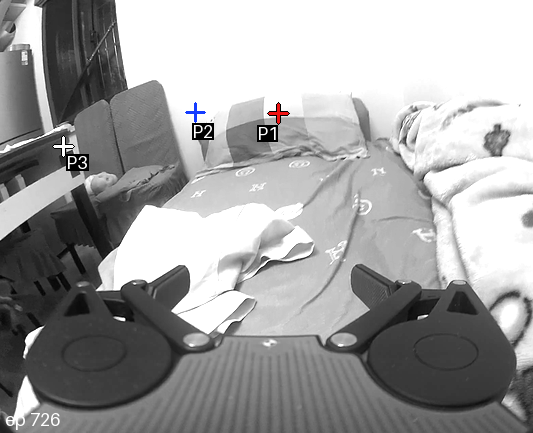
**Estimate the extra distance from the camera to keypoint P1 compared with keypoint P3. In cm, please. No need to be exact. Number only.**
34

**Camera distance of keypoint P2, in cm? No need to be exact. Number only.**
124

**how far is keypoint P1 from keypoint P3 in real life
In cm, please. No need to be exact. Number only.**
89

